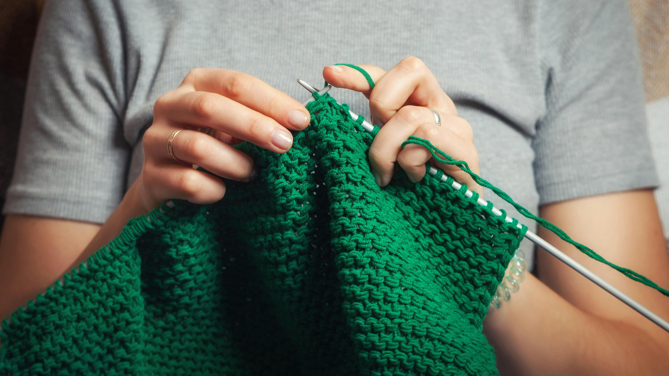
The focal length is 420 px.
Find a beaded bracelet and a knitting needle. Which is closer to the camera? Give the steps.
Beaded bracelet: at (510, 279), depth ≈ 31.6 cm
Knitting needle: at (350, 113), depth ≈ 26.7 cm
Comparison: 26.7 < 31.6
Answer: knitting needle
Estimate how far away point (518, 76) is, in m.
0.387
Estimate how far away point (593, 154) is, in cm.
37.3
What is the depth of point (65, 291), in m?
0.269
